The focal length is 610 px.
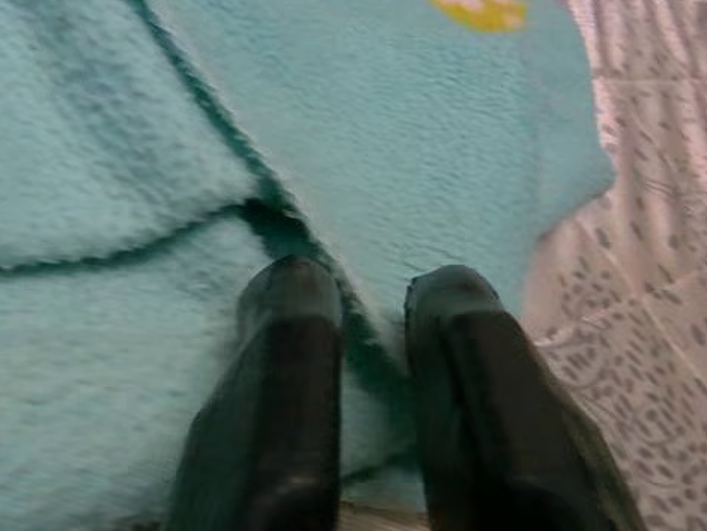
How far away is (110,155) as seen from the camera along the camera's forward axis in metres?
0.10

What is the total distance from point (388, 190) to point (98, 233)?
0.207 ft

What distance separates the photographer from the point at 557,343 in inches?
6.16

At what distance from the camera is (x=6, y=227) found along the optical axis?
0.279 ft

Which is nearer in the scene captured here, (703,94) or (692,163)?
(692,163)

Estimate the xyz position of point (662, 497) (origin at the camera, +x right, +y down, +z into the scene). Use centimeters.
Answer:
(7.2, 5.4, 14.6)

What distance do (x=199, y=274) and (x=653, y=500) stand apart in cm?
11.7

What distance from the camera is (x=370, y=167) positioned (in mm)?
132

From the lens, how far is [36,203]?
3.45 inches

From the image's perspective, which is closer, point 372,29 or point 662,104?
point 372,29

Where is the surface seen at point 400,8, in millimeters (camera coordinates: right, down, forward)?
(15, -84, 200)

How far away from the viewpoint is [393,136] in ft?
0.47

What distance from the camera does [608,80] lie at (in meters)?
0.28

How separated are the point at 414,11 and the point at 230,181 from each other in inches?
5.32

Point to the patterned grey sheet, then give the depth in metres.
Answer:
[683,400], 0.174 metres

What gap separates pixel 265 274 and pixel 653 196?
19.5cm

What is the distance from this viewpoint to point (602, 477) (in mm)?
65

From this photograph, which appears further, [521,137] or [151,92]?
[521,137]
